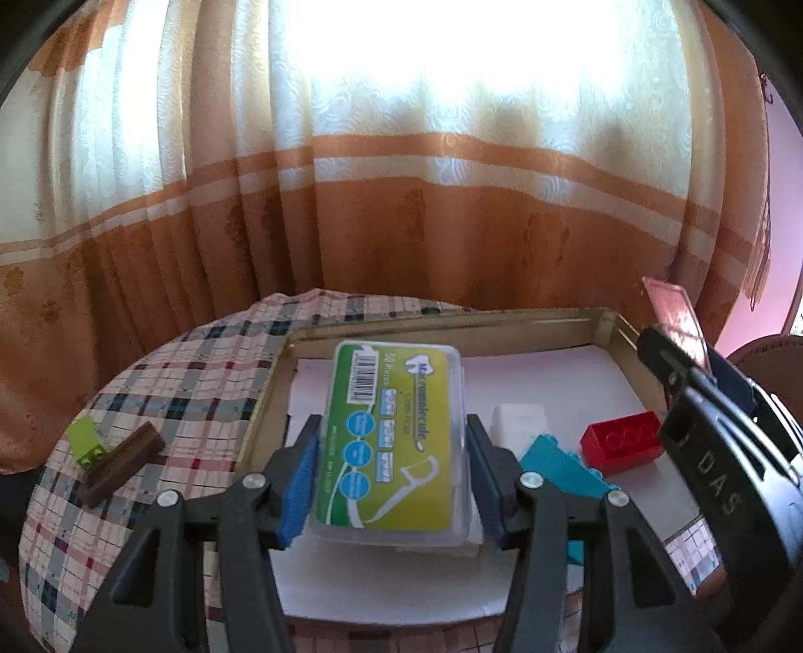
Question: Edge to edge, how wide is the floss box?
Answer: 4.9 cm

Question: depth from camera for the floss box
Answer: 9.9 cm

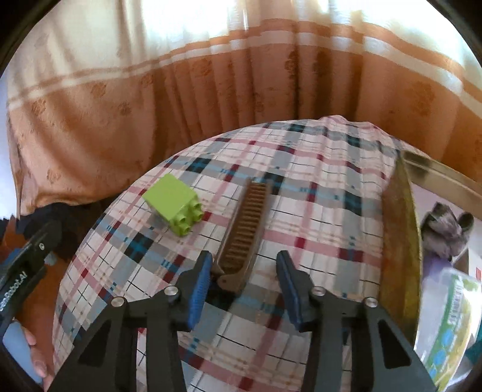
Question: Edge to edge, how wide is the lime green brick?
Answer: 3.3 cm

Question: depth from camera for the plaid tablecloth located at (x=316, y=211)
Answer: 14.9 cm

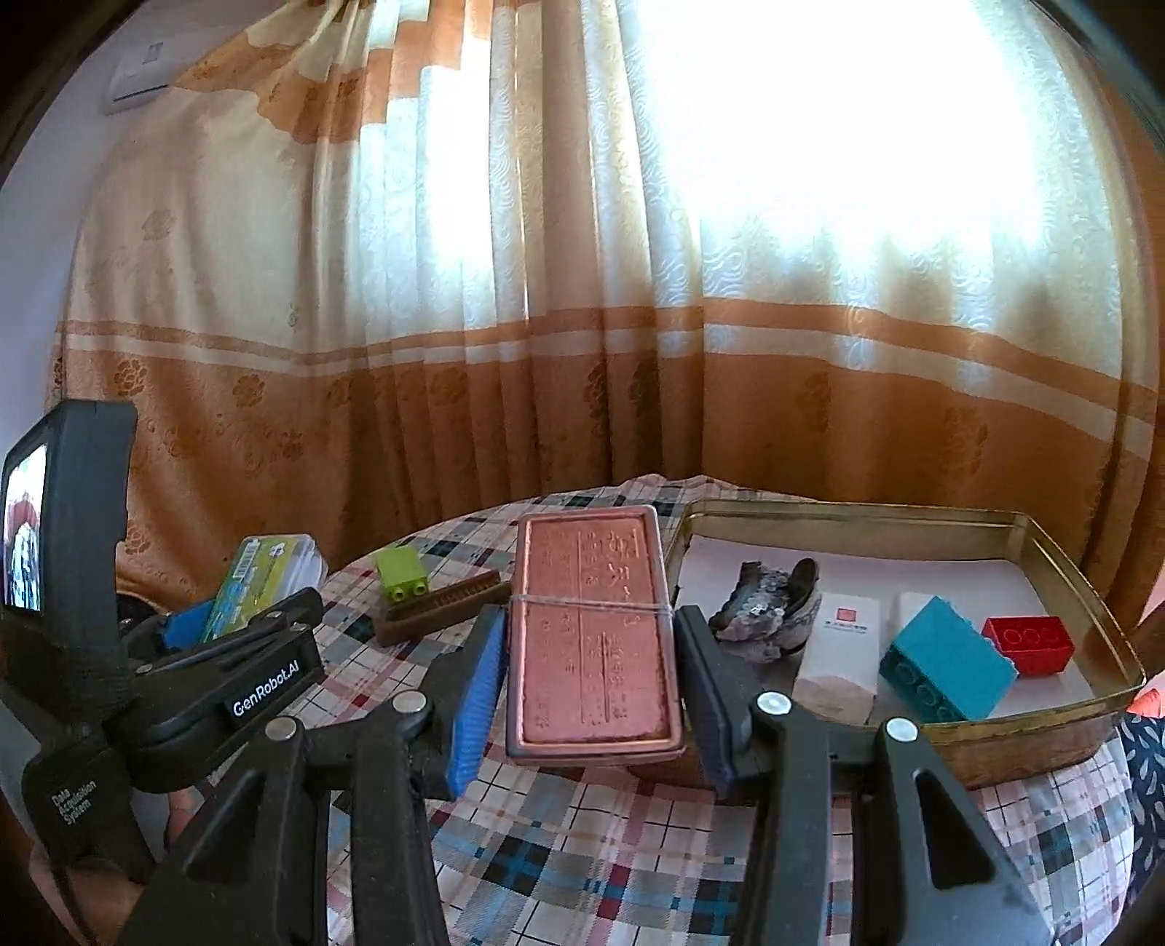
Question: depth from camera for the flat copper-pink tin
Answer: 11.1 cm

